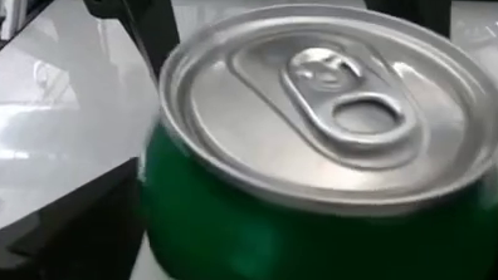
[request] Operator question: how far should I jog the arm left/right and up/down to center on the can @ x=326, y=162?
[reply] Right: 0 cm, up: 2 cm
